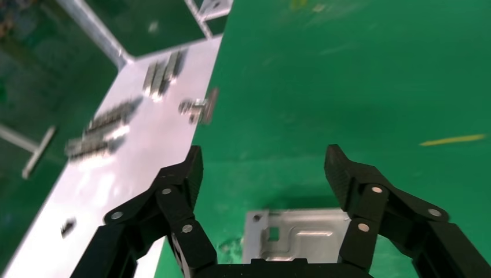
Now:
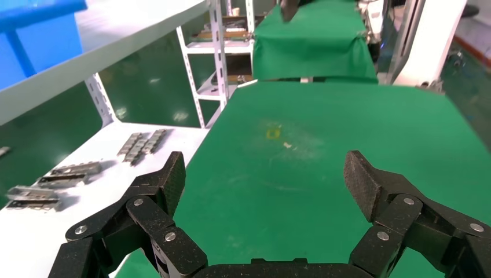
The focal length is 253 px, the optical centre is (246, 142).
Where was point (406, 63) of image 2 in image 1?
out of view
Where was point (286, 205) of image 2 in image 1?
[337, 68]
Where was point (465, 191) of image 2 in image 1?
out of view
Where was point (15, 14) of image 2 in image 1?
out of view
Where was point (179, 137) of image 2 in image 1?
[196, 55]
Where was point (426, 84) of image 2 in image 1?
out of view
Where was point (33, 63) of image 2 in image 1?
out of view
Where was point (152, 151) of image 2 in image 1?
[174, 75]
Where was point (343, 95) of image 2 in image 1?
out of view
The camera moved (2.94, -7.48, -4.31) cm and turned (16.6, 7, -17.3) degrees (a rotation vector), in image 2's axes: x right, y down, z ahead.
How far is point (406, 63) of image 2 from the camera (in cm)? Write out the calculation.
In image 1: out of view, so can't triangulate
Depth by eye ≈ 196.4 cm
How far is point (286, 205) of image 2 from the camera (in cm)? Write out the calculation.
In image 1: (337, 68)
Lens distortion: small
With the camera's turn undone = (337, 68) rotated by (-16.6, -7, 17.3) degrees = (308, 167)
Shift in y = 167 - 205 = -38 px
Pixels from centre = 167 - 142 = 25 px
Depth = (focal length · move down - pixels from centre · move ahead) / shift = (253 · (-7.48) - 25 · (-4.31)) / (-38) = (-1892.44 - (-107.75)) / (-38) = -1784.69 / (-38) = 47.0 cm
